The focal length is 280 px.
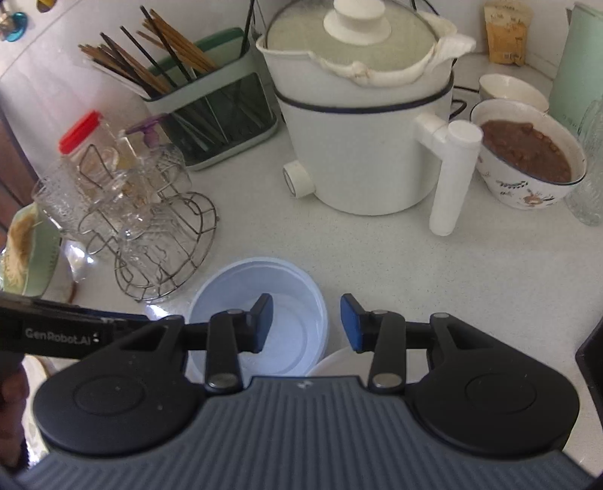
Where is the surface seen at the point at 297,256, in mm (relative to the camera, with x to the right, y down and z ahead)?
(-8, 25, 283)

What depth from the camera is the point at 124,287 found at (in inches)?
12.14

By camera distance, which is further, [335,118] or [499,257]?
[499,257]

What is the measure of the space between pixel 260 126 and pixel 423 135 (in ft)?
0.905

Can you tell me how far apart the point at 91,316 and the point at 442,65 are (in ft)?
0.916

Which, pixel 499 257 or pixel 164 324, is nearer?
pixel 164 324

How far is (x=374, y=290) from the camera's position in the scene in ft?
0.799

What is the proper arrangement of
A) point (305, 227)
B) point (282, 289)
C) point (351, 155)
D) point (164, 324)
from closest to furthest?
point (164, 324)
point (351, 155)
point (282, 289)
point (305, 227)

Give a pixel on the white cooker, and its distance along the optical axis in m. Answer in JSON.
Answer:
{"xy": [362, 151], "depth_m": 0.217}

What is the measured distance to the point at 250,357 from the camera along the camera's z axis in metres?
0.229

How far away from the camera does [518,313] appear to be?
0.631 ft

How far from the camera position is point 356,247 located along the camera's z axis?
0.273 metres

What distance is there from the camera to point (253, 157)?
398 millimetres

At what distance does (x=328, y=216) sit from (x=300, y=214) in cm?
3.3

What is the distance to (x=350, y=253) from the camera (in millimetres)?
271

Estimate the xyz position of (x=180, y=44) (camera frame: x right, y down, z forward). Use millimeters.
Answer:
(-145, -218, 246)

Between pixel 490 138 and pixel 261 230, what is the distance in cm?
28.7

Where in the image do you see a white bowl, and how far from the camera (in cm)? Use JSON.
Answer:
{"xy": [339, 362], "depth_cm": 17.0}

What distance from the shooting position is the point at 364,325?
94mm
